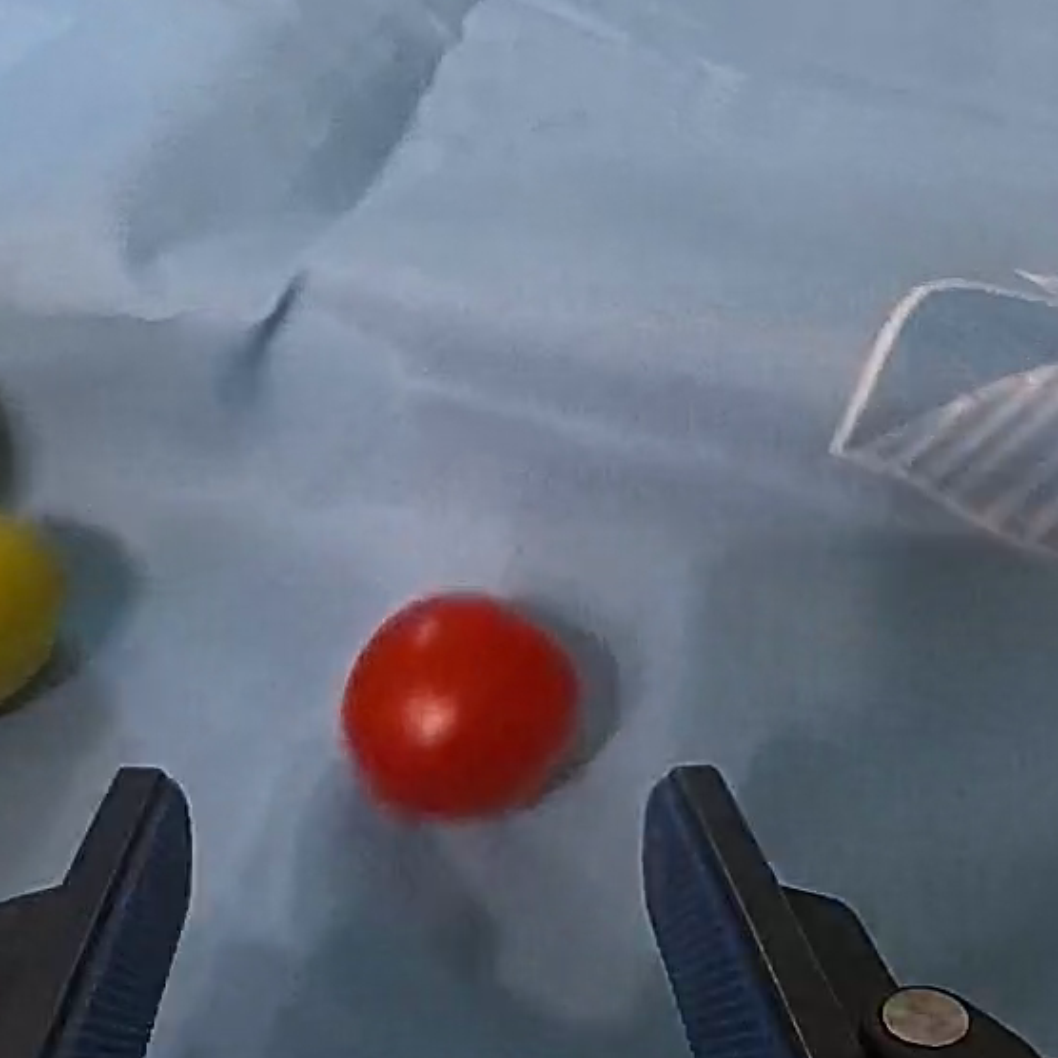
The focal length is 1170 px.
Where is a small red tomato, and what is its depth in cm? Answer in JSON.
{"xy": [461, 706], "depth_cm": 13.9}
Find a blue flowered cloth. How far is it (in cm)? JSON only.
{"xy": [803, 103], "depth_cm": 21.6}
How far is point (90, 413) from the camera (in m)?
0.18
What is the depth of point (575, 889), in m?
0.14
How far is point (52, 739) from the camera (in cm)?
16.6
